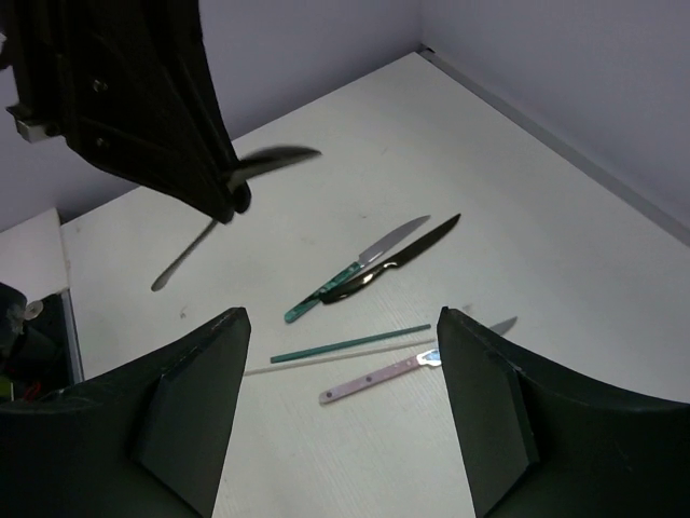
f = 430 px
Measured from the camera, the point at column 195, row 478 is 9.9 cm away.
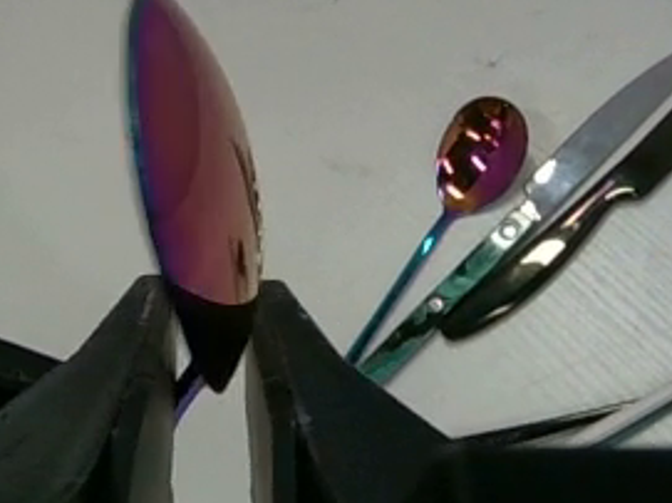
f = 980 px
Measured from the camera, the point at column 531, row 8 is 48.6 cm away.
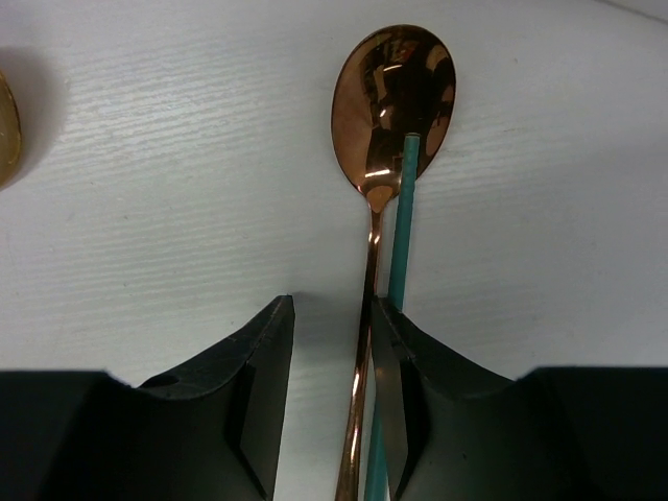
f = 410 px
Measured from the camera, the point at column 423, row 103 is 13.8 cm away.
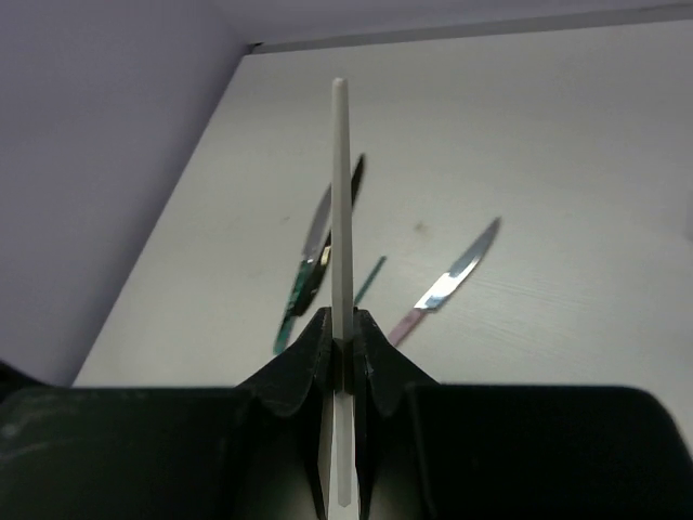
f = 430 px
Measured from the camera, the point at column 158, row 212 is 76.6 cm away.
